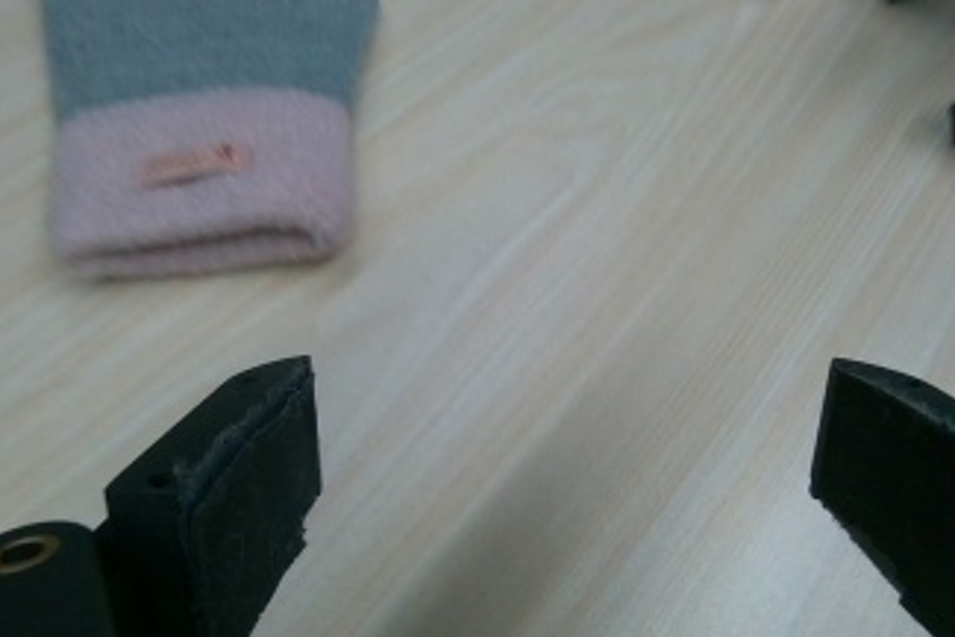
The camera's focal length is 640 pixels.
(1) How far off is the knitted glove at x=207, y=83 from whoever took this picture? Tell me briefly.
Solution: Roughly 19.2 cm.
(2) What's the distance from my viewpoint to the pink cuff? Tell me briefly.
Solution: Around 17.1 cm.
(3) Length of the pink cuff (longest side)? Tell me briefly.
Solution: Somewhere around 7.7 cm.
